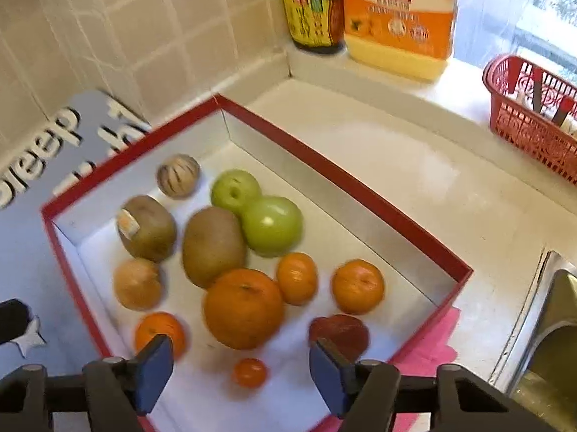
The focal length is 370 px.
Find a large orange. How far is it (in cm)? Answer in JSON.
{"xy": [242, 305], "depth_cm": 24.4}
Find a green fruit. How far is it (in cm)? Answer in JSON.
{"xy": [270, 220], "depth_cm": 29.0}
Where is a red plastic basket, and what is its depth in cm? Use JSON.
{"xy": [508, 71], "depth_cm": 33.7}
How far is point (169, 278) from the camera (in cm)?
32.7
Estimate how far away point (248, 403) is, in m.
0.26
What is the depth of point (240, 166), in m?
0.39
